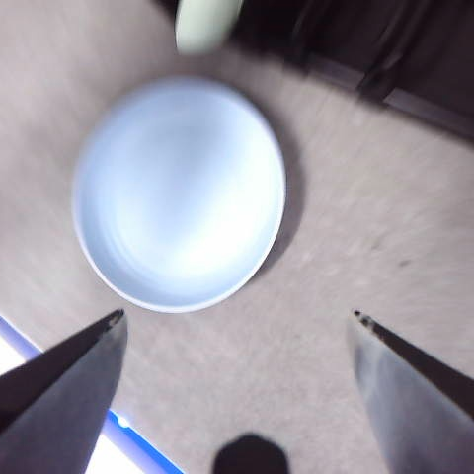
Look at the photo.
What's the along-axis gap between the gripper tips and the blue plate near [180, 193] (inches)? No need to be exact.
11 in
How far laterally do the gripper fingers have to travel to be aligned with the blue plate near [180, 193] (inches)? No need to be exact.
left by 2 in
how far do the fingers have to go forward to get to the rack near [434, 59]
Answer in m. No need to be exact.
0.26 m
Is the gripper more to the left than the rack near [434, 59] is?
yep
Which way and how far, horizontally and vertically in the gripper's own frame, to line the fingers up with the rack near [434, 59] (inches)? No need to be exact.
right by 6 in, then up by 3 in
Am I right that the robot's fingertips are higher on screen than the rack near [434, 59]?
nope
